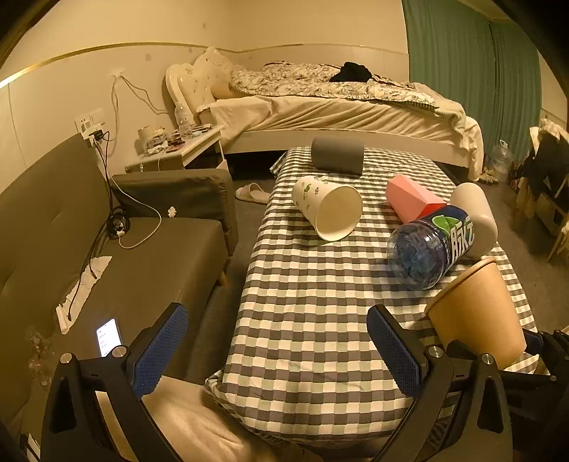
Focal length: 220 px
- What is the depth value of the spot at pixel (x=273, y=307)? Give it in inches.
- About 8.2 inches
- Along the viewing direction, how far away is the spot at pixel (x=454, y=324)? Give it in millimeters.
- About 122 millimeters
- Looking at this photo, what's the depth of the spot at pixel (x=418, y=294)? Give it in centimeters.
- About 19.6 centimeters
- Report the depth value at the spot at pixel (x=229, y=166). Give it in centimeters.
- About 154.5 centimeters
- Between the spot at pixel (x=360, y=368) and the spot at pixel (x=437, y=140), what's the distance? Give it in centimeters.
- About 147.6 centimeters
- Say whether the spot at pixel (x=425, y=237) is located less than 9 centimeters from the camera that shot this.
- Nope
